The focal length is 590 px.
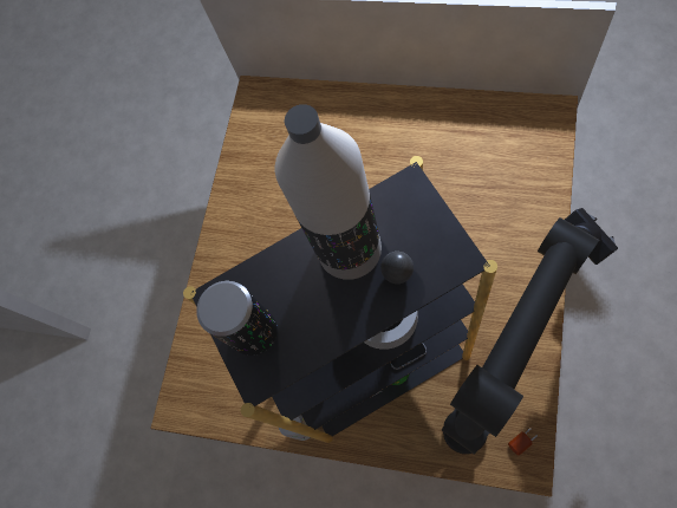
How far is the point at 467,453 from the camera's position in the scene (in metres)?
1.24

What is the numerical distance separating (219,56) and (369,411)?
6.346 ft

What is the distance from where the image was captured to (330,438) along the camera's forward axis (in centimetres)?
129.1

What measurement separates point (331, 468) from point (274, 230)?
36.48 inches

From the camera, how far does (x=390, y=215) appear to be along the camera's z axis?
2.686ft

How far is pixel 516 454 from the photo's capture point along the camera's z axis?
1.23 metres

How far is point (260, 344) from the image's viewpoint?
2.437 feet

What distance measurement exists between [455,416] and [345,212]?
0.68m

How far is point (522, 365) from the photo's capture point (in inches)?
34.64

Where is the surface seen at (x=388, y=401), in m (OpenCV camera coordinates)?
(0.113, 0.336, 1.327)

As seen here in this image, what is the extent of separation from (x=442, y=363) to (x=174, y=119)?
5.849 feet

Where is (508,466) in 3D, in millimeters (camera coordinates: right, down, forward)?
(368, 459, 1243)

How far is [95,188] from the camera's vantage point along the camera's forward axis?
2.54 m

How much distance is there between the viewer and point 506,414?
2.660 feet

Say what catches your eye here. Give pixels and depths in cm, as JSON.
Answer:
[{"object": "ball", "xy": [397, 267], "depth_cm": 74.6}, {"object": "bottle", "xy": [329, 194], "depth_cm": 57.4}, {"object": "can", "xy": [236, 318], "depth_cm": 66.9}, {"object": "charger", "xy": [521, 442], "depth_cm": 123.4}]

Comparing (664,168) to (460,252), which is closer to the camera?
(460,252)
